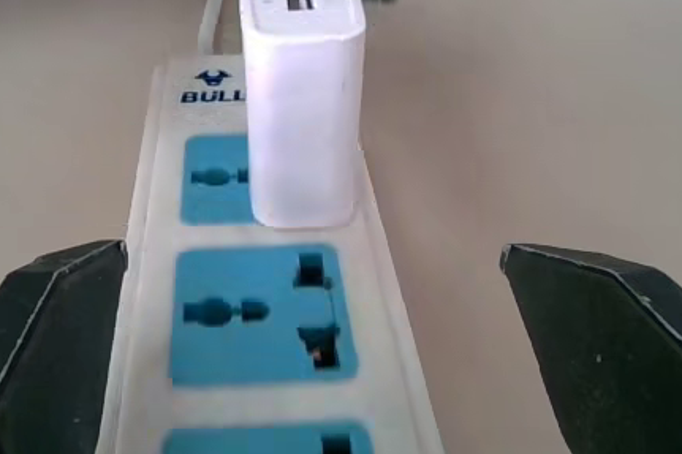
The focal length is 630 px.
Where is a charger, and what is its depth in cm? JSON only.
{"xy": [304, 90], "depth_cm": 12.6}
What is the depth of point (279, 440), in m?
0.110
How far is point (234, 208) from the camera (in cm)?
15.3
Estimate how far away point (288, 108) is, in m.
0.128
